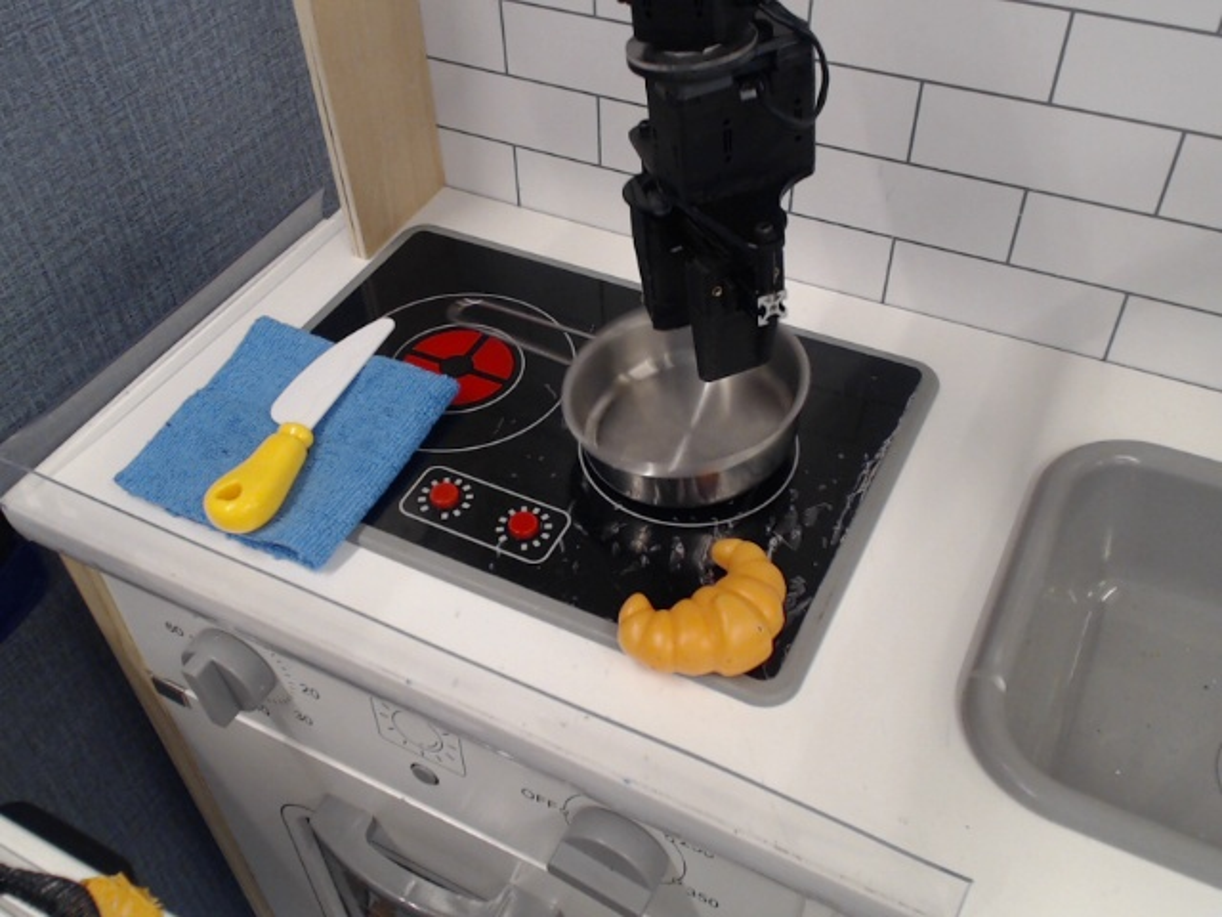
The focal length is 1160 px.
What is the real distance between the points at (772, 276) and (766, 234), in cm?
1.4
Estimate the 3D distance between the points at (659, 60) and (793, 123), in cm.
5.1
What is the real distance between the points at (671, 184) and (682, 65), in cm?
4.5
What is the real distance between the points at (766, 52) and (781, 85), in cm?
1.2
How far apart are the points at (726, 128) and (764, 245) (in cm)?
4.3
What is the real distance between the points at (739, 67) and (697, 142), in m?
0.025
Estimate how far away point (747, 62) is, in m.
0.342
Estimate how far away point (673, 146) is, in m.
0.360
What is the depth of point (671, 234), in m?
0.408
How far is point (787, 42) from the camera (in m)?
0.346
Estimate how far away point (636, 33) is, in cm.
34.5
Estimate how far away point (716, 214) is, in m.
0.356
